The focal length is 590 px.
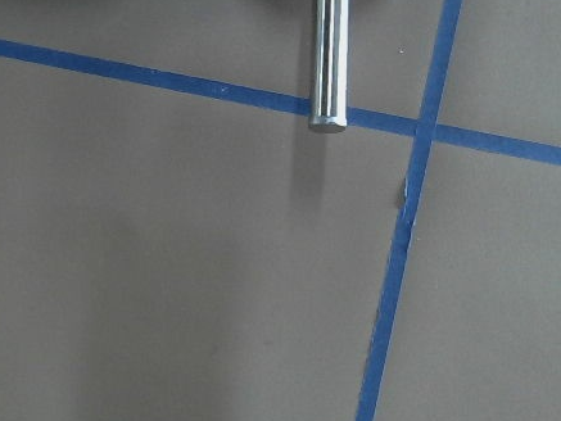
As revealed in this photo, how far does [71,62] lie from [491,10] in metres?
0.245

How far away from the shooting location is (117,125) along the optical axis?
1.128 feet

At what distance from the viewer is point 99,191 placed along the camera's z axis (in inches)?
13.52

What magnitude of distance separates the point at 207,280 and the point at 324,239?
0.236 ft

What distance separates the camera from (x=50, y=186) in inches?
13.50

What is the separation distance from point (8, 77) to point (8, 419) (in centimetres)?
20.4

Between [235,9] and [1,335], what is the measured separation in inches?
9.34

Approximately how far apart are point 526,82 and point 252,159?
0.529 feet

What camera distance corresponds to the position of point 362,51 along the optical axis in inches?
13.62

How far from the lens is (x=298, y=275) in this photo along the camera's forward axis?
1.131ft

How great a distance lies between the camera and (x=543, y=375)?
346mm

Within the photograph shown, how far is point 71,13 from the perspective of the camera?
0.344 metres

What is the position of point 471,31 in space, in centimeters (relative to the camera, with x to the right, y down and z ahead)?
(10.8, -10.2, 34.7)

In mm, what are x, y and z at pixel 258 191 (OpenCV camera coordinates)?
(-13, -11, 345)

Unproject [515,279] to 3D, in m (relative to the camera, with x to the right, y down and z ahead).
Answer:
(0.132, 0.039, 0.346)

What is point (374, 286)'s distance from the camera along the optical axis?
0.345 metres

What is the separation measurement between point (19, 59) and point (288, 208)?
183 millimetres

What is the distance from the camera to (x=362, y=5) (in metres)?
0.346
